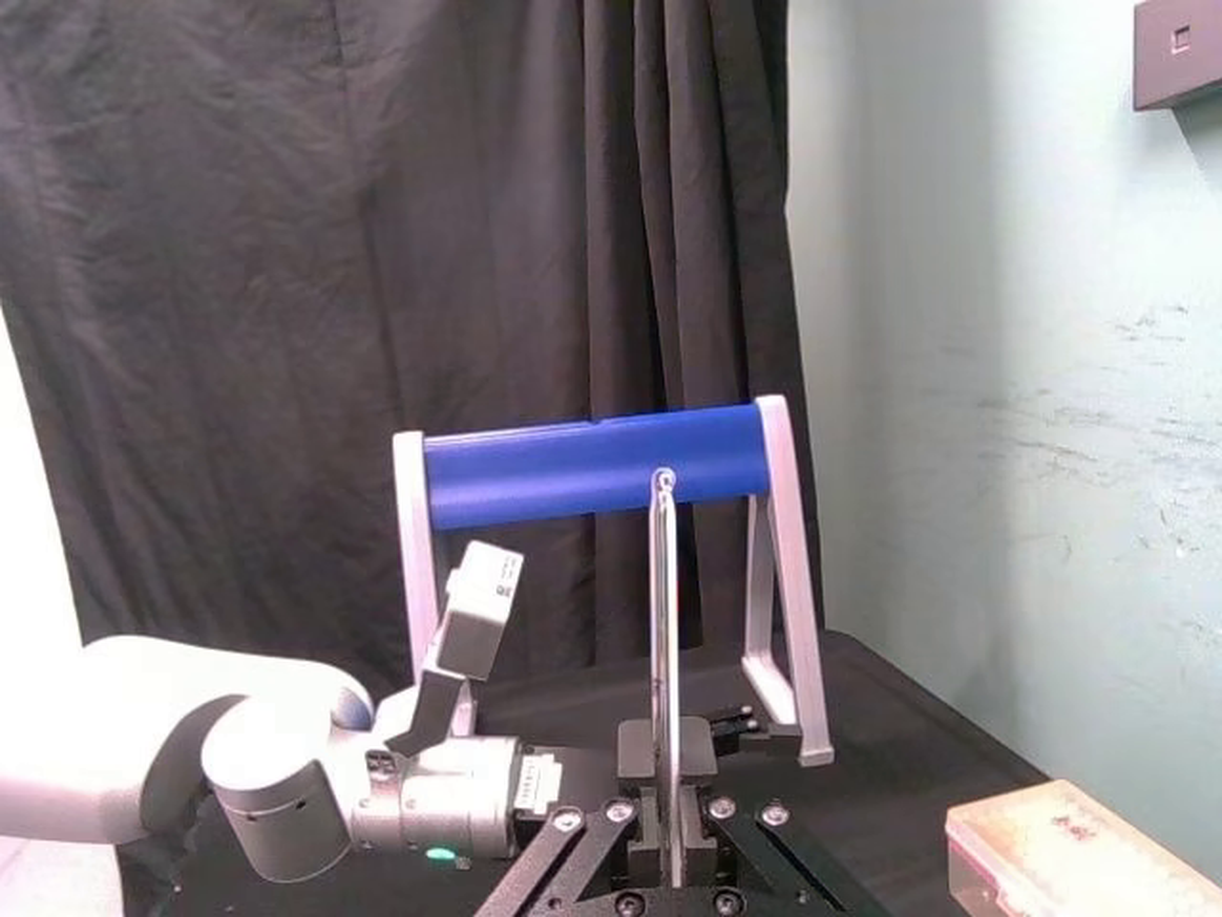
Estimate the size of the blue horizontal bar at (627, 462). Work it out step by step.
Actual span ~ 25.6 cm
Edges: (429, 485), (765, 447)
Apparent span = sqrt((765 - 429)**2 + (485 - 447)**2) = 338 px
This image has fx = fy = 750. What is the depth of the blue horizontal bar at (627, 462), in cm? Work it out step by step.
Distance = focal length * actual span / apparent span = 750 * 25.6 / 338 = 56.8 cm
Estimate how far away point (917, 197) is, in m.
1.015
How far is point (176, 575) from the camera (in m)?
1.367
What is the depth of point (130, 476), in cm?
134.8
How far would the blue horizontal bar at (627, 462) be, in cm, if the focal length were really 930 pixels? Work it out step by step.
Distance = focal length * actual span / apparent span = 930 * 25.6 / 338 = 70.4 cm
